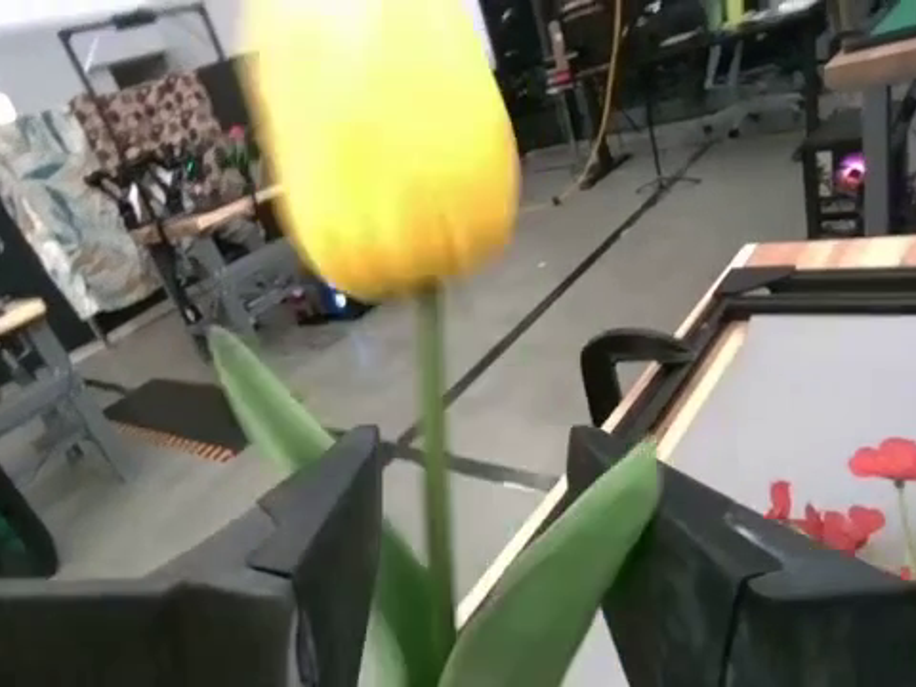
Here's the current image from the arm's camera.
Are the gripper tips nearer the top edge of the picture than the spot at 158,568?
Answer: yes
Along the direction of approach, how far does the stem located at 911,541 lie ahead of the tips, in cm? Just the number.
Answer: 17.9
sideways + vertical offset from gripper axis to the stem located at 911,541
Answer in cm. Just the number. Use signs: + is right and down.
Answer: [+25.5, +15.4]
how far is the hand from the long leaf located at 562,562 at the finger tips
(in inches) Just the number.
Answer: 1.3
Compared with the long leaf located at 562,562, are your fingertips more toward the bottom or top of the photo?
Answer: top
